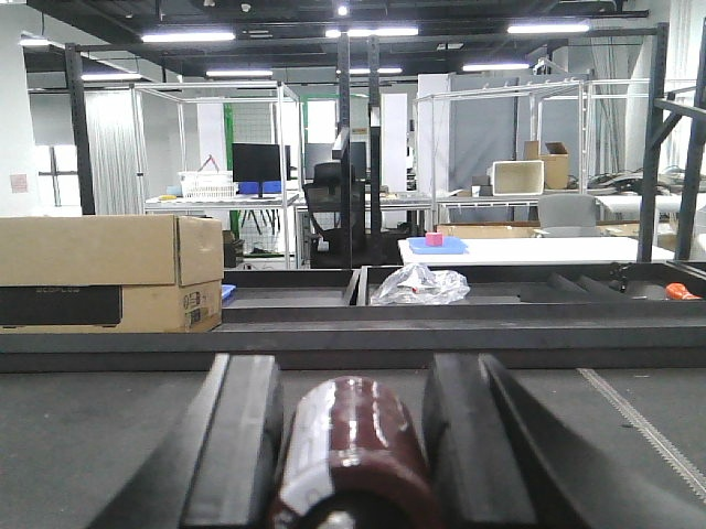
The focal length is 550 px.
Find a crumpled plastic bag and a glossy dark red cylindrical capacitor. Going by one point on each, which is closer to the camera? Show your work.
Crumpled plastic bag: pixel (419, 285), depth ~ 158.5 cm
Glossy dark red cylindrical capacitor: pixel (354, 453), depth ~ 8.3 cm
Compare the depths: 8.3 < 158.5
Answer: glossy dark red cylindrical capacitor
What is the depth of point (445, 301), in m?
1.512
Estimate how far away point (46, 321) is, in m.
1.029
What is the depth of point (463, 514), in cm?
7.2
